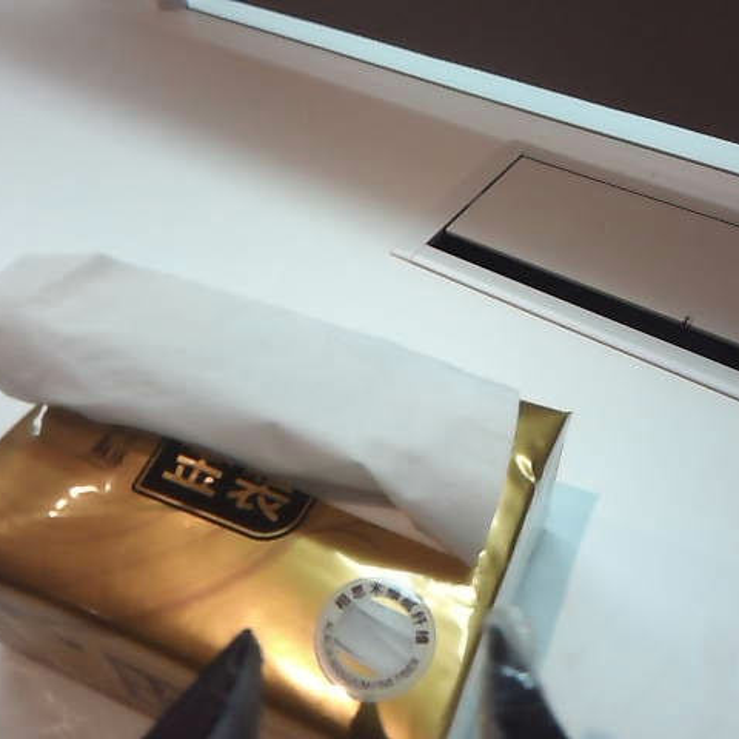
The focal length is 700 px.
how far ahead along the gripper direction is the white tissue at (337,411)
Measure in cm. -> Around 6.2 cm forward.
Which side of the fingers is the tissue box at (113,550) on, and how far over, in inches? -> 2.6 in to the left or so.
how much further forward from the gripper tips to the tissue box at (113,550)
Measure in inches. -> Estimated 1.9 in.
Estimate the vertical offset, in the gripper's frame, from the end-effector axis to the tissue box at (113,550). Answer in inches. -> Go 1.4 in down.
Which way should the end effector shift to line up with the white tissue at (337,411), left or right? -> Should be left.
